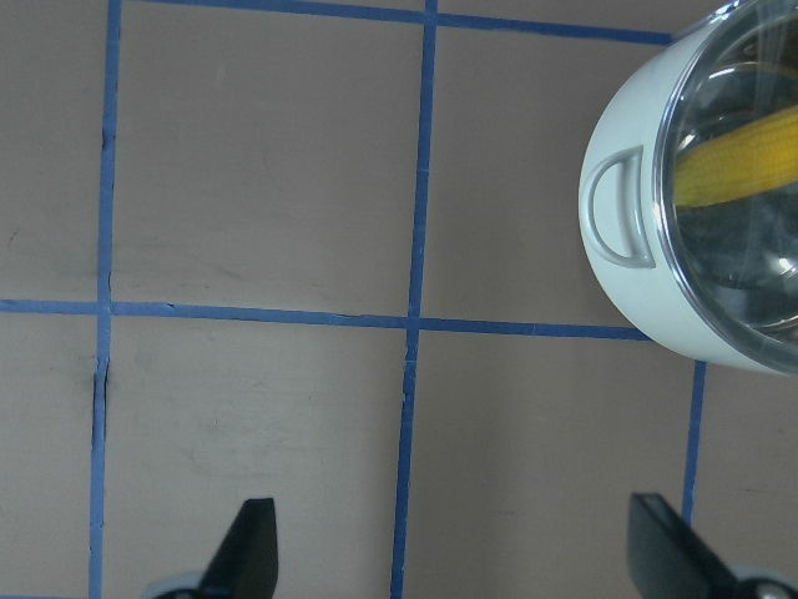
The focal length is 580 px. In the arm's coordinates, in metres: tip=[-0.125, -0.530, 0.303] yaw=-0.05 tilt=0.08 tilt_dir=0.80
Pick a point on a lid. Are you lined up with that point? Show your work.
Lid: at (727, 144)
Where the gripper would land: (398, 357)
Gap right in the picture ≈ 0.221 m
Gap up in the picture ≈ 0.151 m
Picture right, in the arm's axes = (cos(yaw), sin(yaw)) = (cos(-0.05), sin(-0.05)) = (0.999, -0.050)
Picture up, in the arm's axes = (-sin(yaw), cos(yaw)) = (0.050, 0.999)
Move = gap right · picture right + gap up · picture up = 0.221 · (0.999, -0.050) + 0.151 · (0.050, 0.999) = (0.228, 0.140) m
Goal = tip + move = (-0.125, -0.530) + (0.228, 0.140) = (0.103, -0.390) m
Distance to move = √(0.228² + 0.140²) = 0.268 m
Lined up (within 0.02 m)? 0.268 ≥ 0.02, so no
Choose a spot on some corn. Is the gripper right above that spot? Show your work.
Corn: at (749, 161)
Where the gripper would land: (398, 357)
Gap right in the picture ≈ 0.226 m
Gap up in the picture ≈ 0.137 m
Picture right, in the arm's axes = (cos(yaw), sin(yaw)) = (cos(-0.05), sin(-0.05)) = (0.999, -0.050)
Picture up, in the arm's axes = (-sin(yaw), cos(yaw)) = (0.050, 0.999)
Move = gap right · picture right + gap up · picture up = 0.226 · (0.999, -0.050) + 0.137 · (0.050, 0.999) = (0.233, 0.126) m
Goal = tip + move = (-0.125, -0.530) + (0.233, 0.126) = (0.108, -0.404) m
Distance to move = √(0.233² + 0.126²) = 0.265 m
Lined up (within 0.02 m)? 0.265 ≥ 0.02, so no
